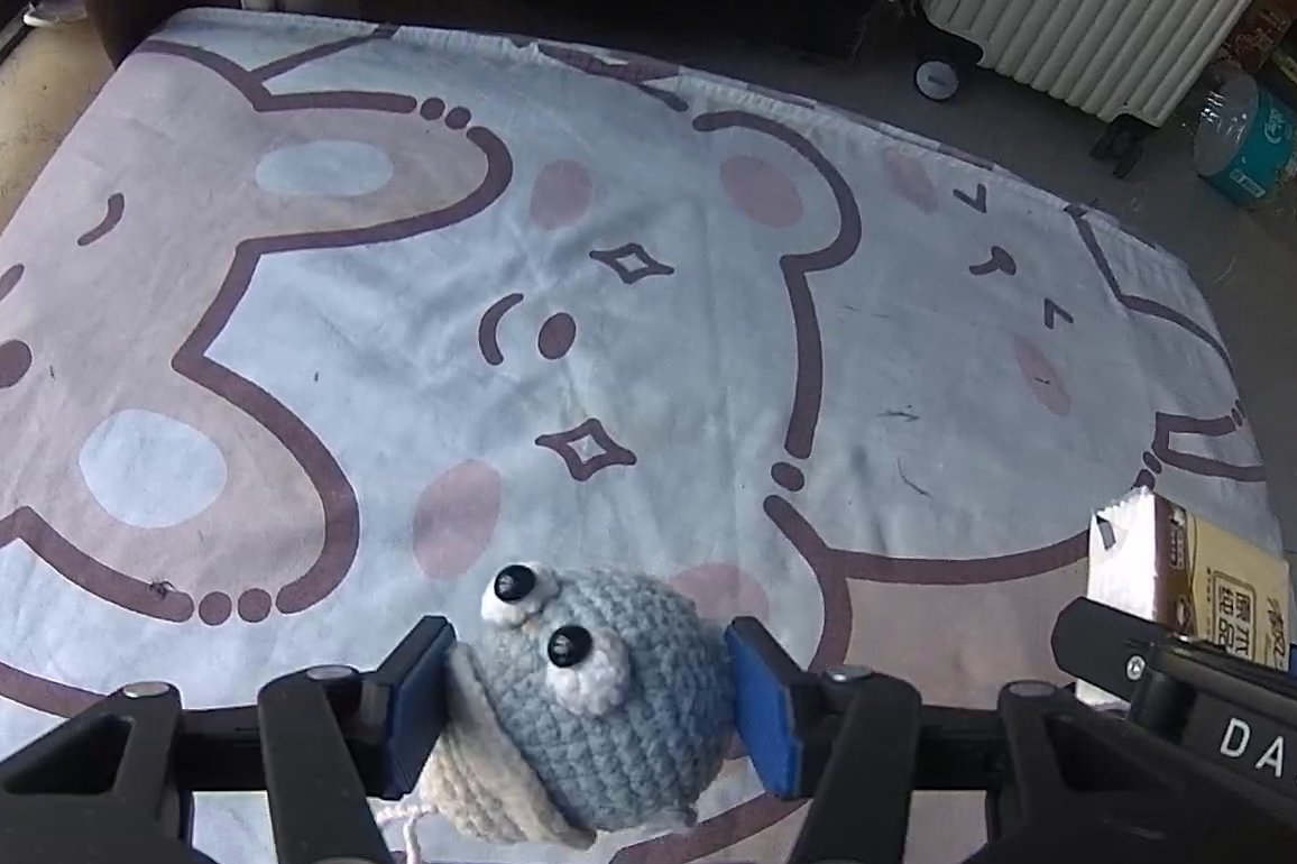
Of the blue crocheted toy @ (594, 707) and the cartoon-print blanket @ (369, 320), the one with the larger depth is the cartoon-print blanket.
To fit around the blue crocheted toy @ (594, 707), the fingers should spread 5 cm.
The real-world distance between the blue crocheted toy @ (594, 707) and the cartoon-print blanket @ (369, 320) is approximately 25 cm.
